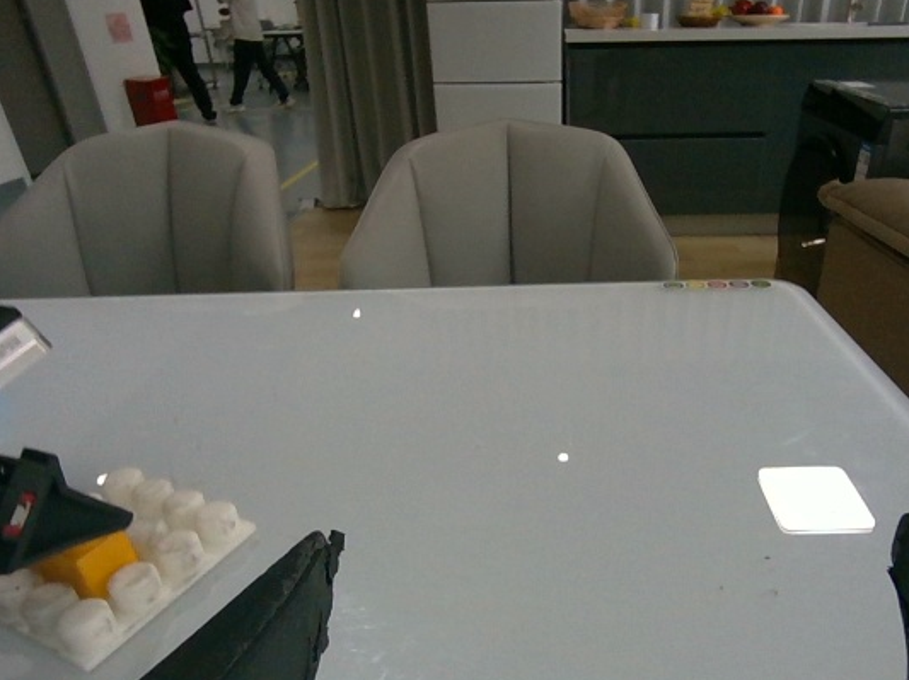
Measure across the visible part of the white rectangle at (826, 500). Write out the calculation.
Actual span ~ 7.2 cm
Endpoints: (766, 500), (862, 500)
Span in the image = 862 - 766 = 96 px
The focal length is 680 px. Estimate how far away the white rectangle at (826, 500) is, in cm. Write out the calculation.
Distance = focal length * actual span / span in the image = 680 * 7.2 / 96 = 51.0 cm
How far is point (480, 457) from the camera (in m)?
0.57
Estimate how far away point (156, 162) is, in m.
0.99
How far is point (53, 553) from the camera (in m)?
0.35
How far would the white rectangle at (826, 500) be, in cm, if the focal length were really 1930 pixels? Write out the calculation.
Distance = focal length * actual span / span in the image = 1930 * 7.2 / 96 = 144.8 cm
